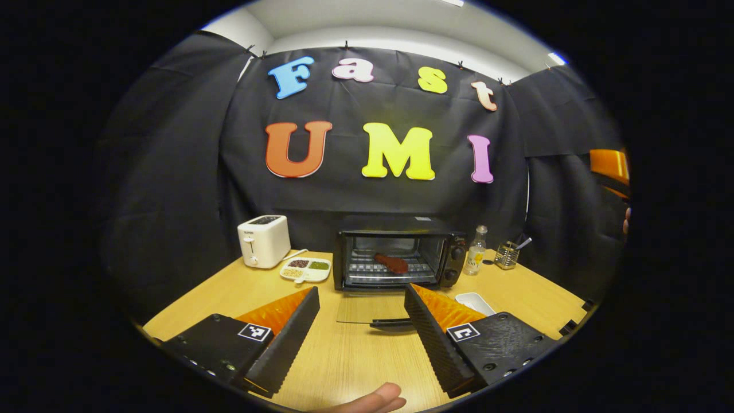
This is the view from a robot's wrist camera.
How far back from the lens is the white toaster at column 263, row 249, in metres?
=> 0.486 m
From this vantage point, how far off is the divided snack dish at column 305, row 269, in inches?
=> 20.2 in
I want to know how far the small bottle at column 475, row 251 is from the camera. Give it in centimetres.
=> 48.5 cm
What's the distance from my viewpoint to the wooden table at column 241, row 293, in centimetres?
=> 35.5 cm
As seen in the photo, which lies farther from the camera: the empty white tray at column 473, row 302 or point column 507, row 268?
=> point column 507, row 268
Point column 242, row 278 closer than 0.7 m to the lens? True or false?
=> true
